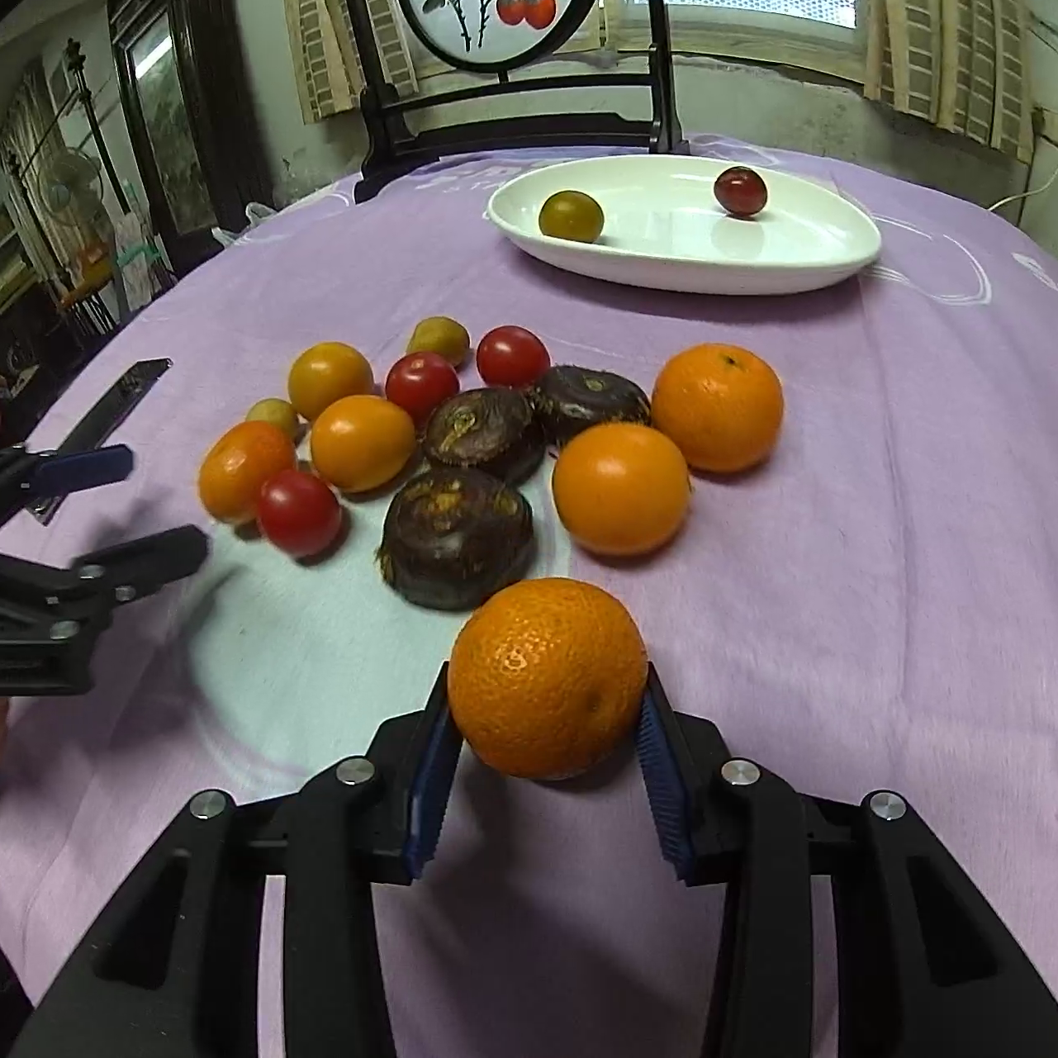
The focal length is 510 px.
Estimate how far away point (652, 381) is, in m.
0.20
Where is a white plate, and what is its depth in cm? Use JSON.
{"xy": [668, 235], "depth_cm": 27.9}
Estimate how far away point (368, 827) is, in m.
0.07
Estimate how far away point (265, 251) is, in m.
0.39
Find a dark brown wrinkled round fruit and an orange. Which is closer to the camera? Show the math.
Dark brown wrinkled round fruit: at (457, 530), depth ≈ 13.6 cm
Orange: at (548, 664), depth ≈ 9.4 cm
Depths: 9.4 < 13.6
Answer: orange
